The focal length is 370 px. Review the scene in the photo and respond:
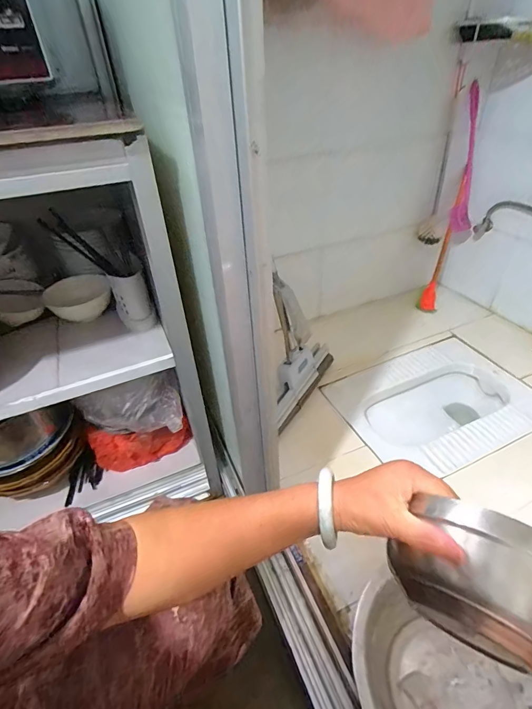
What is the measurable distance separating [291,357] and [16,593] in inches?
33.66

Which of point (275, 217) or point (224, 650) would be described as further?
point (275, 217)

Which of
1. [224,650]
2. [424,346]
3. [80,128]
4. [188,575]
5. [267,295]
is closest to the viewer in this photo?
[188,575]

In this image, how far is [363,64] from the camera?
898mm

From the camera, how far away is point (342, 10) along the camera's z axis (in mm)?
761

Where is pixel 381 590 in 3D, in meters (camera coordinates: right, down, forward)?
(0.198, 0.406, 0.640)

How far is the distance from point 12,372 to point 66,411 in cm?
15.0

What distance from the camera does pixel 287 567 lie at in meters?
0.74

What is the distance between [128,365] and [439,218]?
3.906 feet

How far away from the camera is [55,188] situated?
43.4cm

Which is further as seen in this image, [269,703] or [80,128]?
[269,703]

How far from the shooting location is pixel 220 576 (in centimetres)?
34.1

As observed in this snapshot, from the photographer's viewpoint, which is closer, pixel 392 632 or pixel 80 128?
pixel 80 128

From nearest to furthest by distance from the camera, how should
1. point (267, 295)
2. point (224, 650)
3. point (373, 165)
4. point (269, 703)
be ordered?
point (224, 650) → point (269, 703) → point (267, 295) → point (373, 165)

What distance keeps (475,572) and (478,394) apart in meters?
1.05

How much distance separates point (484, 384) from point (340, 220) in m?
0.72

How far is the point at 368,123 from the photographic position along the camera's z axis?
1.05 m

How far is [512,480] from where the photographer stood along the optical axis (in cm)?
92.7

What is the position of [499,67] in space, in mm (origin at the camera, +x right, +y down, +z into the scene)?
(659, -811, 1051)

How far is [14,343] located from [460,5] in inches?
54.20

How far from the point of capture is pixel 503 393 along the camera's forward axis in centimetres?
116.5

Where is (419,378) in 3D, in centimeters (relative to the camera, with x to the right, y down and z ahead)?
(49.9, 8.0, 120.8)

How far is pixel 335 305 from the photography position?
147.6 centimetres
